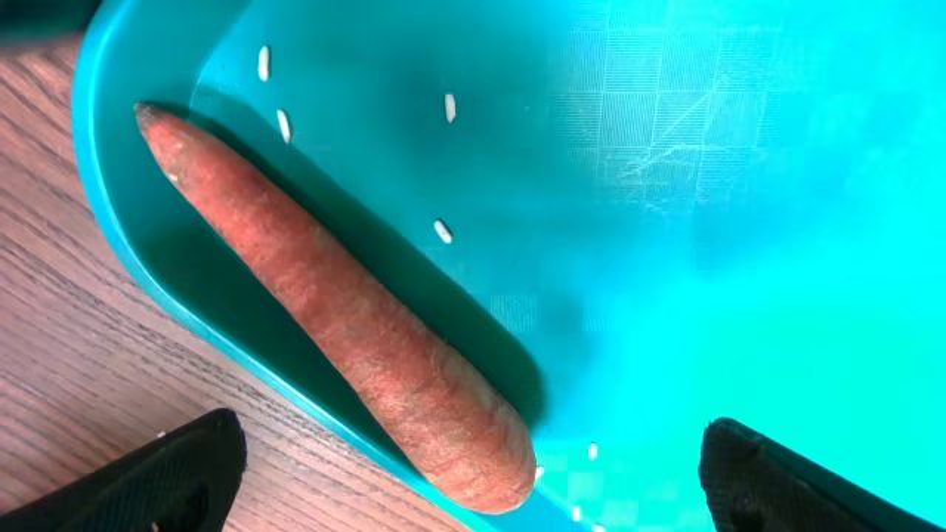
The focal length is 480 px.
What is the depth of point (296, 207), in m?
0.112
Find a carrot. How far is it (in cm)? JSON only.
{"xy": [454, 426], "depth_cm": 11.7}
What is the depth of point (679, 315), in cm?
13.0
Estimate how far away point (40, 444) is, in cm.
14.7
